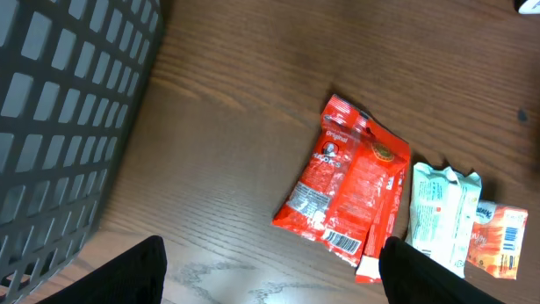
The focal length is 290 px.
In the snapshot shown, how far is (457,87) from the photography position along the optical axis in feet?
1.128

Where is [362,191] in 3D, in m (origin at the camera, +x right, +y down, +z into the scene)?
(0.101, 0.043, 0.313)

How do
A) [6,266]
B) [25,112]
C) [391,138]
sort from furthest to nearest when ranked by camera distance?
1. [391,138]
2. [6,266]
3. [25,112]

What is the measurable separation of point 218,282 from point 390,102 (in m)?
0.305

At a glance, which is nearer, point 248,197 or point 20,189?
point 20,189

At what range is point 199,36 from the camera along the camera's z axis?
13.79 inches

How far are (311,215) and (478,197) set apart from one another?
0.192 m

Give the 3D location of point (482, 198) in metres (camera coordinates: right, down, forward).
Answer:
(0.259, 0.056, 0.343)

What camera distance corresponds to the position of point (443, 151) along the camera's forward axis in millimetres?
344

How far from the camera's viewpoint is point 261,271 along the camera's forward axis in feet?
1.144

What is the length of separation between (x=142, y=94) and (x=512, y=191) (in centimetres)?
46.7

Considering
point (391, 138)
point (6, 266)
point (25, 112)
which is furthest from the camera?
point (391, 138)

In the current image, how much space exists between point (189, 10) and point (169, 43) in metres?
0.048

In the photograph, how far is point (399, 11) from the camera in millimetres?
346

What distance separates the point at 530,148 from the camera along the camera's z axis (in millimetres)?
342

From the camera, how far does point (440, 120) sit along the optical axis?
344 millimetres

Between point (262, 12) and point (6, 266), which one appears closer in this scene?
point (6, 266)

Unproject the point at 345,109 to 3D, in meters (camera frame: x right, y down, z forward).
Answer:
(0.086, -0.049, 0.326)

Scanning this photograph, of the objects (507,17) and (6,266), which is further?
(507,17)

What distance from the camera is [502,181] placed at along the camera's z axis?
34.2cm

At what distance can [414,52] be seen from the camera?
13.59 inches

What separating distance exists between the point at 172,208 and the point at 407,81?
0.327 m

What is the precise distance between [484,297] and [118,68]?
0.950ft
